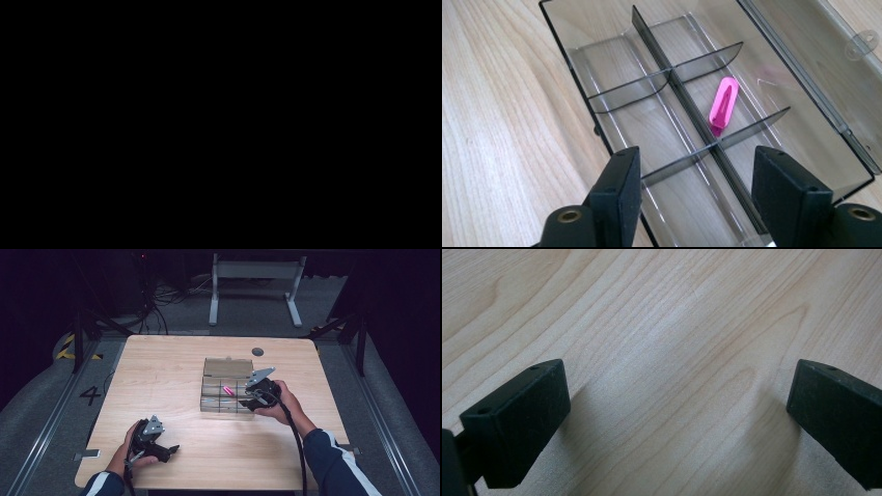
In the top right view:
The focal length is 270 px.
The physical width of the small pink clip at (724, 105) comes out to 1.4 cm.
